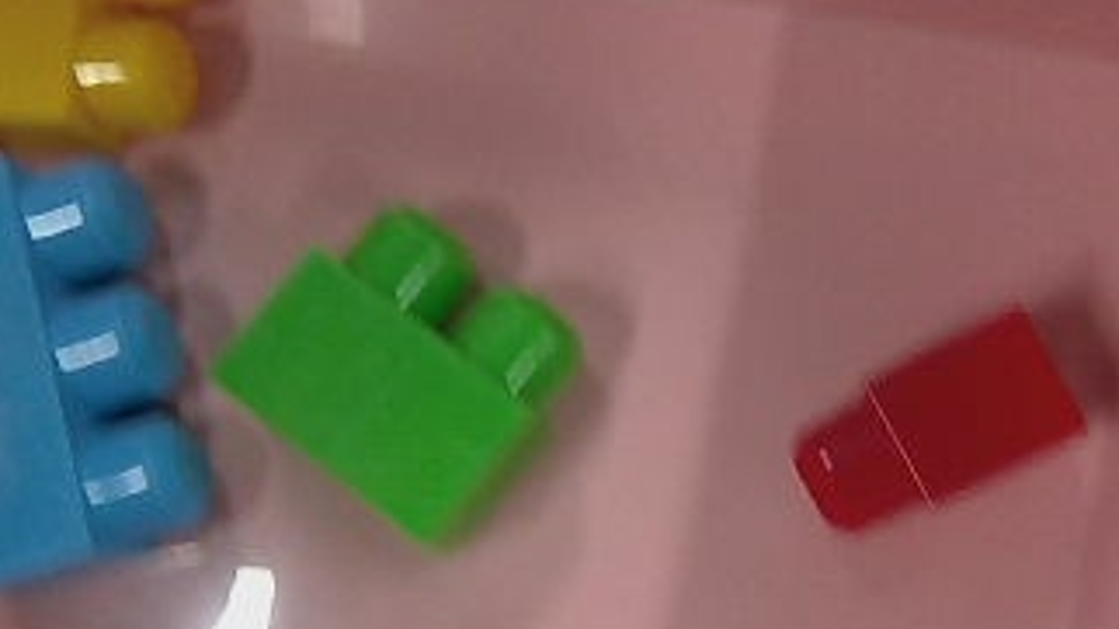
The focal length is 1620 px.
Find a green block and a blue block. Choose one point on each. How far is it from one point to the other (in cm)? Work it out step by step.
Green block: at (415, 394), depth ≈ 37.2 cm
Blue block: at (29, 356), depth ≈ 37.0 cm
Gap in the image plane ≈ 8.8 cm
Depth gap = 37.2 − 37.0 = 0.2 cm
Distance = √(gap in the image plane² + depth gap²) = √(8.8² + 0.2²) = 8.8 cm
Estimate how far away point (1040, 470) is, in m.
0.383
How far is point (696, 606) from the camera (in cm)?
38.7
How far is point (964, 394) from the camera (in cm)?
35.8
